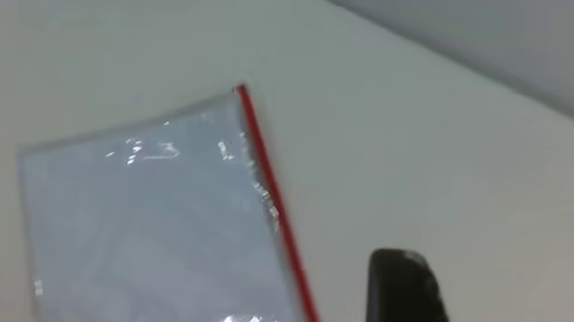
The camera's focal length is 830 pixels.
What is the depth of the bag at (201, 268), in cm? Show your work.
Actual size ≈ 23.5 cm
Edges: (38, 318), (295, 241)
Size in the image = √((295 − 38)² + (318 − 241)²) = 268 px
Depth = focal length × actual size / size in the image = 830 × 23.5 / 268 = 72.8 cm
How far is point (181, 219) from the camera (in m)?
0.768
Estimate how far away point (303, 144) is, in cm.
80.9
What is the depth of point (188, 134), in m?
0.816
